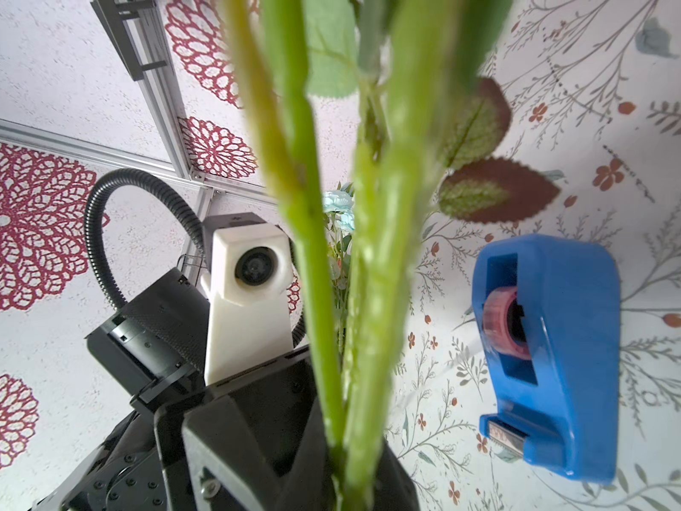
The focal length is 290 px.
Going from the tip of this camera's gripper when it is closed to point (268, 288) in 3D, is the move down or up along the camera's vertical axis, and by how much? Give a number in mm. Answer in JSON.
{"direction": "up", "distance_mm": 34}

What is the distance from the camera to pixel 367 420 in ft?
0.220

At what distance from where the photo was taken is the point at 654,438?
132 millimetres

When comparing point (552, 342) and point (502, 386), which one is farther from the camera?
point (502, 386)

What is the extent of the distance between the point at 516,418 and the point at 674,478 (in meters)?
0.060

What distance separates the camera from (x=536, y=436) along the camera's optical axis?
0.144 m

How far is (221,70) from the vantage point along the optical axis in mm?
461

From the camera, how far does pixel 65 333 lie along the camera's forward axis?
0.617m

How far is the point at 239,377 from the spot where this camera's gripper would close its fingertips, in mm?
83

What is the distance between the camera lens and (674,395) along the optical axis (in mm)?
127

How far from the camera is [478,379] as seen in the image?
0.235m

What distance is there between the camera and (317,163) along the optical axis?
6.2cm

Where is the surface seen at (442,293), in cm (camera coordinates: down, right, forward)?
(3.7, 10.8, 30.1)

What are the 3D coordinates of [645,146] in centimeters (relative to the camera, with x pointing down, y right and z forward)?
(-5.5, 16.6, 15.1)

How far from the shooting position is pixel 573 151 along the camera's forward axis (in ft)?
0.619

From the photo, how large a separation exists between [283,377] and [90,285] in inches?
28.56

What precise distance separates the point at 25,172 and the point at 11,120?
0.103 metres

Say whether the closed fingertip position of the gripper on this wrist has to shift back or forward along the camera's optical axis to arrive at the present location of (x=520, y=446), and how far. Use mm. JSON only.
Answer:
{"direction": "forward", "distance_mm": 48}

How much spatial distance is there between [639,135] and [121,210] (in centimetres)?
88.7

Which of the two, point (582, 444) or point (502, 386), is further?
point (502, 386)

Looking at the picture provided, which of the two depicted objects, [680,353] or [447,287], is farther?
[447,287]

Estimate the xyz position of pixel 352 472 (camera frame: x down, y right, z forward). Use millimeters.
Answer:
(48, 3, 68)

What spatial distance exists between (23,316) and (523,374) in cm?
88.2

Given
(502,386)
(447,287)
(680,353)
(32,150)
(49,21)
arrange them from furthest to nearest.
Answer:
(32,150)
(49,21)
(447,287)
(502,386)
(680,353)

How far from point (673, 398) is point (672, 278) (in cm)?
5.1

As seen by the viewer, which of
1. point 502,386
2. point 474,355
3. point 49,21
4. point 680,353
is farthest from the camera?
point 49,21

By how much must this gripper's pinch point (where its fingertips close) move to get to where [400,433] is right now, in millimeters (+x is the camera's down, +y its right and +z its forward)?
(144, 68, 238)
